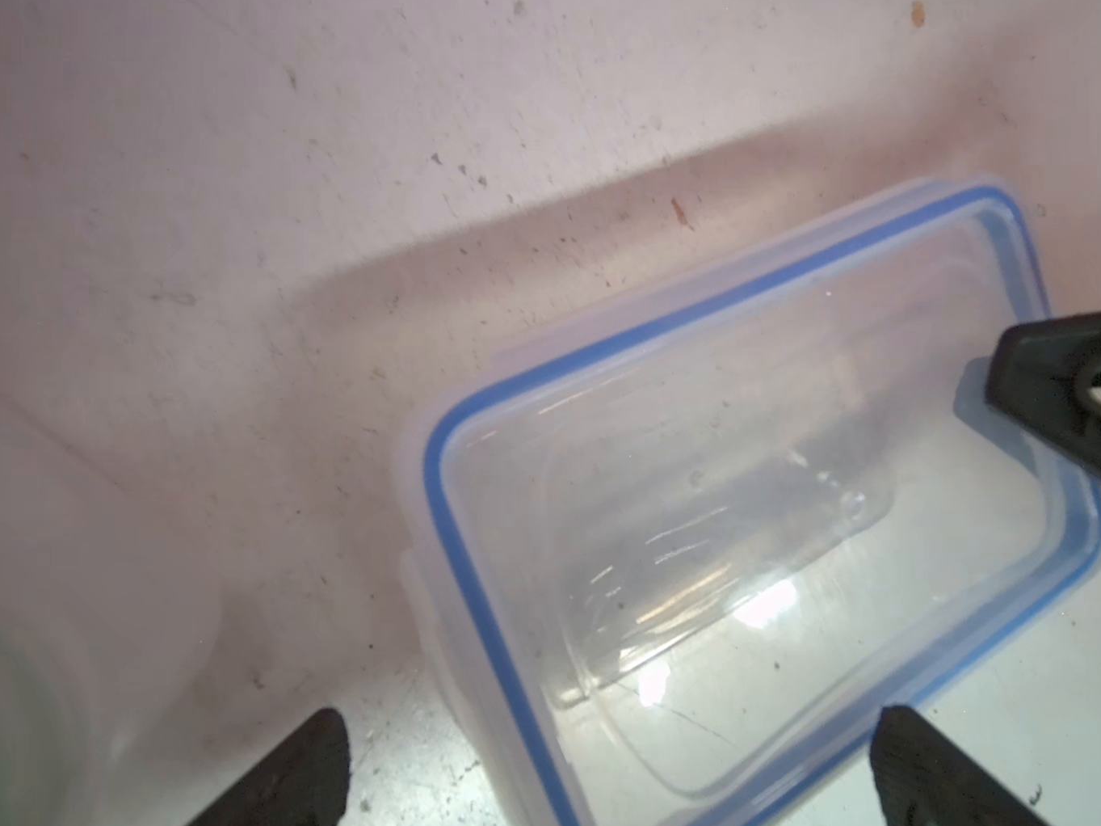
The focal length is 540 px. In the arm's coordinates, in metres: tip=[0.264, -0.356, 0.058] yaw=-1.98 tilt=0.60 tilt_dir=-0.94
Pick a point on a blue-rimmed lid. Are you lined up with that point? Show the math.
Blue-rimmed lid: at (748, 521)
Spot straight below the gripper: (550, 656)
Error right in the image: about 0.057 m
Error up in the image: about 0.030 m
Image right, in the arm's axes = (cos(yaw), sin(yaw)) = (cos(-1.98), sin(-1.98)) = (-0.398, -0.917)
Image up, in the arm's axes = (-sin(yaw), cos(yaw)) = (0.917, -0.398)
Move = error right * image right + error up * image up = 0.057 * (-0.398, -0.917) + 0.030 * (0.917, -0.398) = (0.005, -0.064) m
New position = tip + move = (0.264, -0.356) + (0.005, -0.064) = (0.269, -0.420) m
Distance to move = sqrt(0.005^2 + (-0.064)^2) = 0.064 m
Lined up (within 0.02 m)? 0.064 >= 0.02, so no
